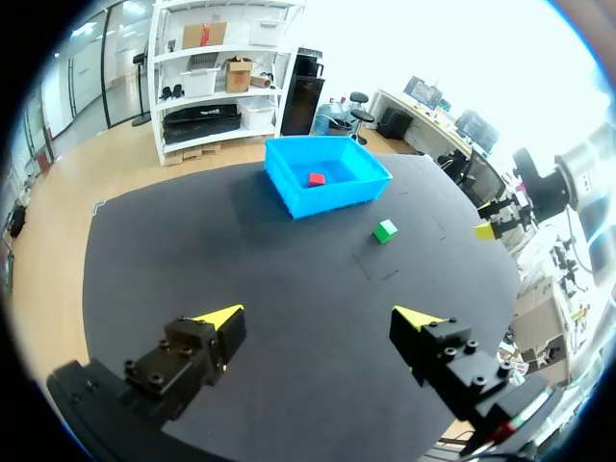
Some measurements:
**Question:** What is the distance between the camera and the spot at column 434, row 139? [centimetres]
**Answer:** 233.3 cm

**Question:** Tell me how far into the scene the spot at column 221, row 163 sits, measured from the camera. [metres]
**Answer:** 1.457 m

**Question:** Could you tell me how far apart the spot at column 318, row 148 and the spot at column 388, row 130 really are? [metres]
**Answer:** 2.680 m

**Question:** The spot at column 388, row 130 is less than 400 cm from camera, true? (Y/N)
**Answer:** Y

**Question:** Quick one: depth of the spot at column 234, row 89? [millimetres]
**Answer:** 1141 mm

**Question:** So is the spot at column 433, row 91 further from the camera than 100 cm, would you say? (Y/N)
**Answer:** Y

